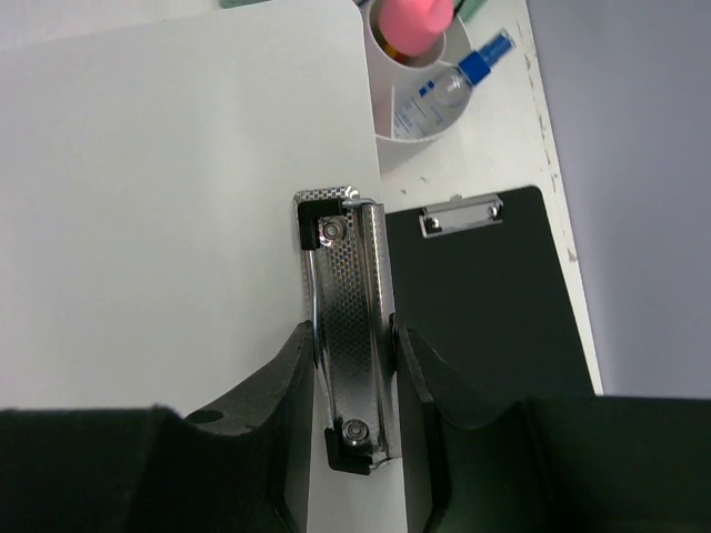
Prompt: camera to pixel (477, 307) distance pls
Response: 435 mm

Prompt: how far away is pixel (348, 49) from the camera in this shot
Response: 136 mm

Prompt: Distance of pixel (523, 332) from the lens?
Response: 451 mm

